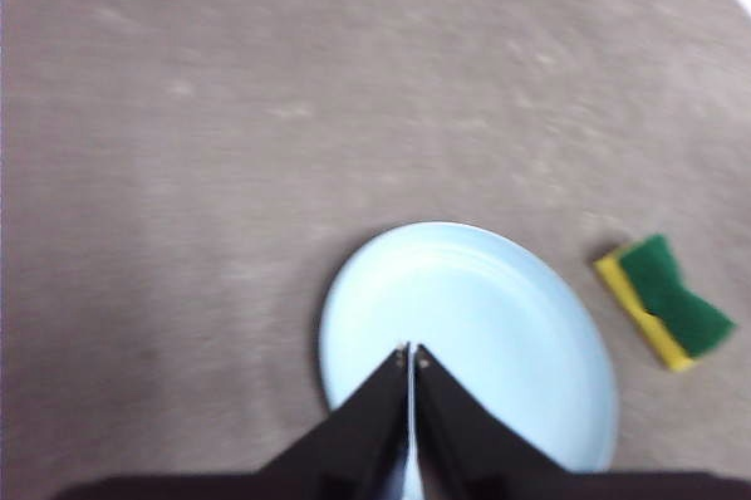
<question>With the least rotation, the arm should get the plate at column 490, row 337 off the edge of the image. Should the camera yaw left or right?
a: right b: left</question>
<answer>b</answer>
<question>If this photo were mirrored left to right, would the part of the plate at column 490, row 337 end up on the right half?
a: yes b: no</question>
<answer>b</answer>
